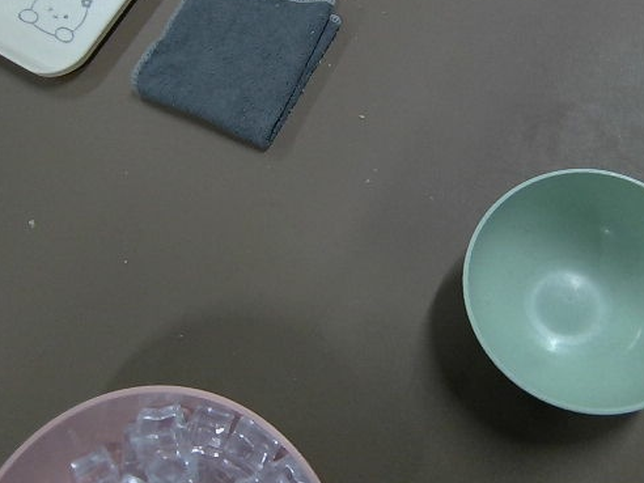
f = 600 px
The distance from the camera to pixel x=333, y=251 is 0.41 m.
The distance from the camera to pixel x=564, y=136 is 0.40 m.
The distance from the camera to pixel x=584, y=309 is 0.36 m.
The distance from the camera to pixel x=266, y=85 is 0.44 m.
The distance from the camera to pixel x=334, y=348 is 0.39 m.
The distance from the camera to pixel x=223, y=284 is 0.42 m.
